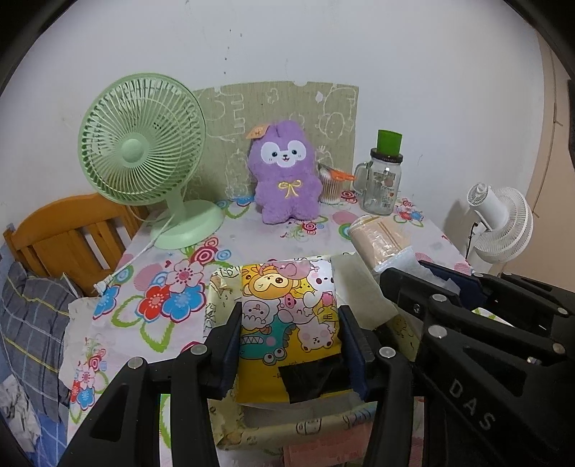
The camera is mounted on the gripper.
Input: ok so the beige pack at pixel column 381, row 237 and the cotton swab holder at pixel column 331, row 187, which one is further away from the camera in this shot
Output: the cotton swab holder
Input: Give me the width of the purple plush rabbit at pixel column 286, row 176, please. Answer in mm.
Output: 134 mm
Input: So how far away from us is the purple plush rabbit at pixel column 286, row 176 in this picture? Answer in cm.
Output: 40.6 cm
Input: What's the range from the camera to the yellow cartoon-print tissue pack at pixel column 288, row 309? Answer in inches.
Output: 4.1 in
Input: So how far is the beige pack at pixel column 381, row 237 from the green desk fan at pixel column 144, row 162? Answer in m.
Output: 0.310 m
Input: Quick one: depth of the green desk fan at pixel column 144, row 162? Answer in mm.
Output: 245 mm
